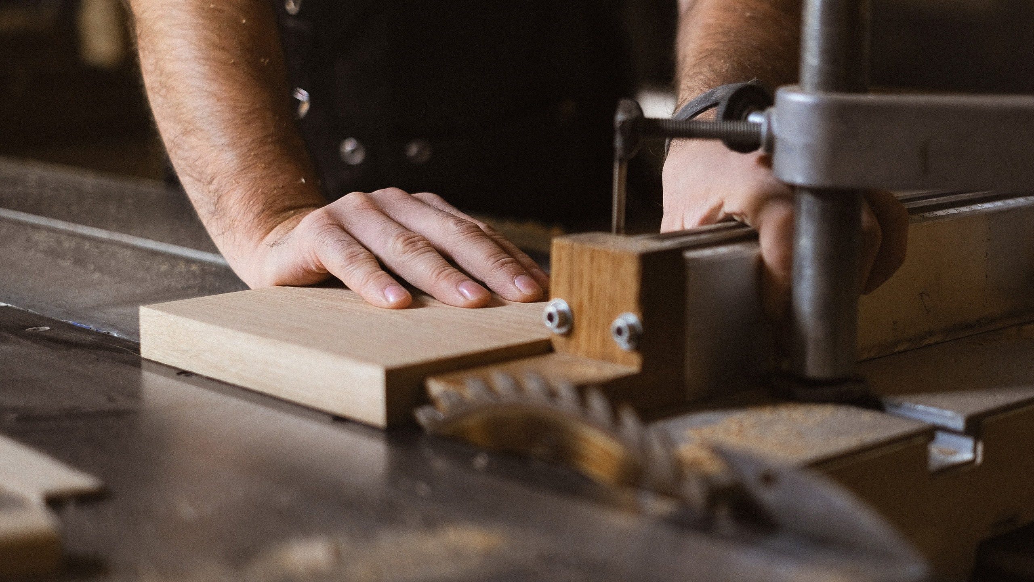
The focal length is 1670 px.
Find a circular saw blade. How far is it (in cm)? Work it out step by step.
Pixel: (562, 431)
Edge pixels: (440, 396), (704, 489)
Apparent size = √((704 - 440)² + (489 - 396)²) = 280 px
True size ≈ 13.2 cm
Distance = focal length · true size / apparent size = 1670 · 13.2 / 280 = 78.7 cm
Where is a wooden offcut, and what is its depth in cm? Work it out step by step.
Pixel: (335, 346)
Edge pixels: (143, 340), (549, 349)
Apparent size = √((549 - 143)² + (349 - 340)²) = 406 px
True size ≈ 23.1 cm
Distance = focal length · true size / apparent size = 1670 · 23.1 / 406 = 95.0 cm
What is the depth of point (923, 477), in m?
0.86
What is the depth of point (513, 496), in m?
0.78
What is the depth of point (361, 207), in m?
1.14
